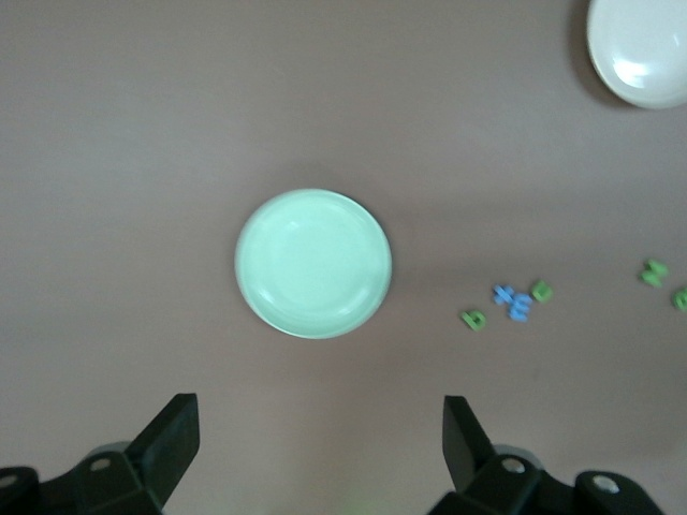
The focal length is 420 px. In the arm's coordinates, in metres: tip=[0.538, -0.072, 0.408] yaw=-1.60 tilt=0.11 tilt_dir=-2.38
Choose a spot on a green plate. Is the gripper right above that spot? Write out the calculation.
Green plate: at (313, 254)
Going straight down, the gripper lands at: (316, 259)
Error right in the picture ≈ -0.003 m
Error up in the picture ≈ 0.006 m
Picture right, in the arm's axes = (cos(yaw), sin(yaw)) = (cos(-1.60), sin(-1.60)) = (-0.029, -1.000)
Picture up, in the arm's axes = (-sin(yaw), cos(yaw)) = (1.000, -0.029)
Move = error right × picture right + error up × picture up = -0.003 × (-0.029, -1.000) + 0.006 × (1.000, -0.029) = (0.006, 0.003) m
New position = tip + move = (0.538, -0.072) + (0.006, 0.003) = (0.544, -0.069) m
Distance to move = √(0.006² + 0.003²) = 0.007 m
Lined up (within 0.02 m)? 0.007 < 0.02, so yes
